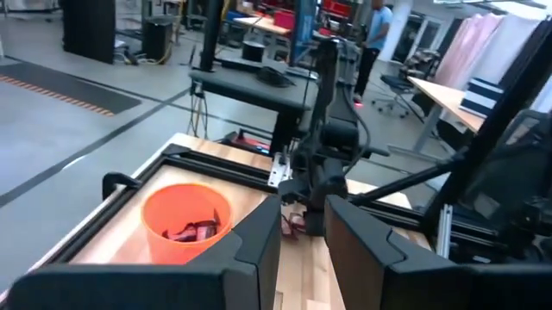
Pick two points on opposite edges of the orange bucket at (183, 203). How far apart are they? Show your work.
Actual size: about 14.0 cm
Opposite edges: (146, 231), (231, 212)
Size in pixels = sqrt((231 - 146)^2 + (231 - 212)^2) = 87 px
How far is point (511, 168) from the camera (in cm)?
132.4
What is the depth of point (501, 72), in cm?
327.4
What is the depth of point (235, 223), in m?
0.62
